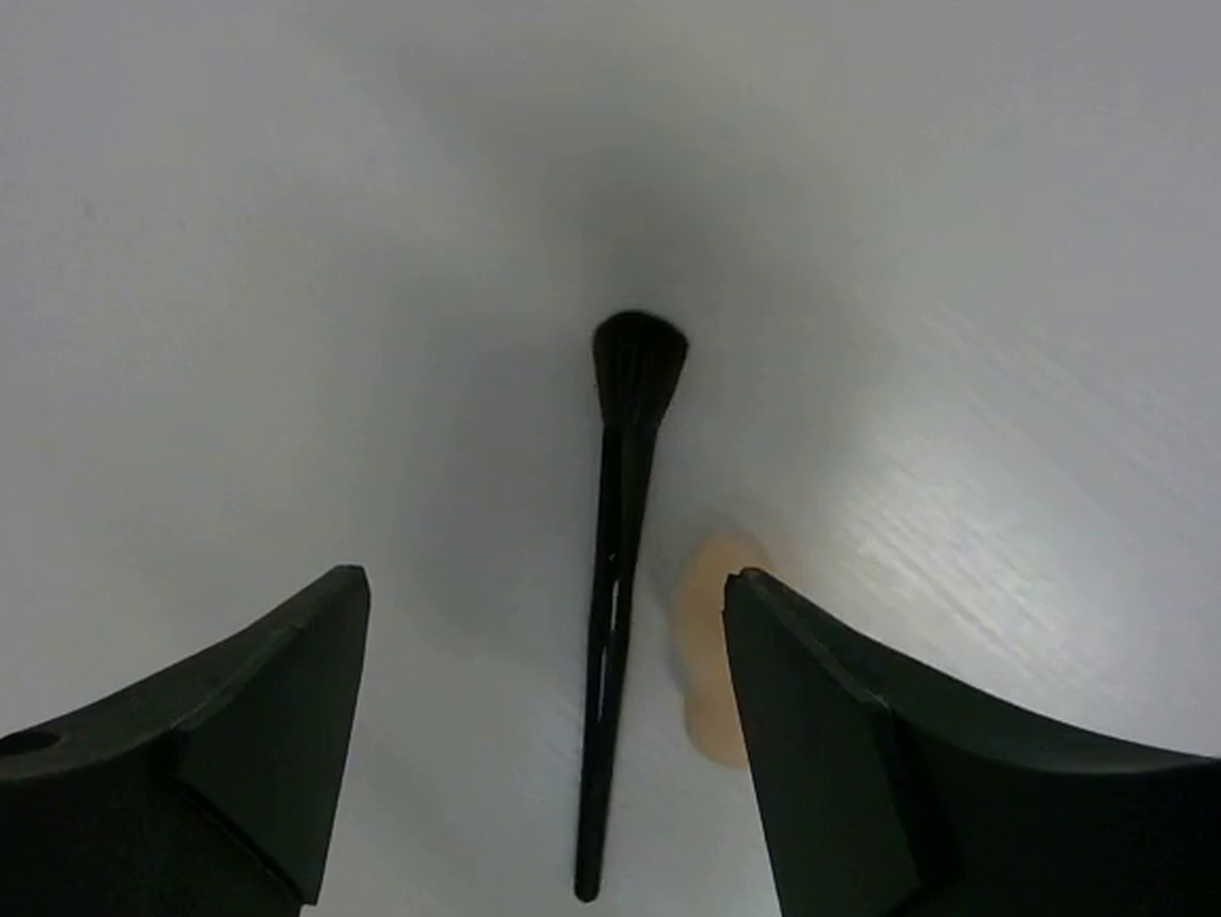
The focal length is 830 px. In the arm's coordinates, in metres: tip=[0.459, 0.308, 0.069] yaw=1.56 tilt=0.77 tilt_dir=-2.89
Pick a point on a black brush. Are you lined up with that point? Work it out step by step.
Black brush: pixel (613, 579)
Going straight down, the gripper lands at: (621, 505)
Error right in the picture ≈ -0.003 m
Error up in the picture ≈ -0.022 m
Picture right, in the arm's axes = (cos(yaw), sin(yaw)) = (cos(1.56), sin(1.56)) = (0.011, 1.000)
Picture up, in the arm's axes = (-sin(yaw), cos(yaw)) = (-1.000, 0.011)
Move = error right * picture right + error up * picture up = -0.003 * (0.011, 1.000) + (-0.022) * (-1.000, 0.011) = (0.022, -0.003) m
Goal = tip + move = (0.459, 0.308) + (0.022, -0.003) = (0.481, 0.305) m
Distance to move = sqrt(0.022^2 + (-0.003)^2) = 0.022 m
Lined up (within 0.02 m)? 0.022 >= 0.02, so no
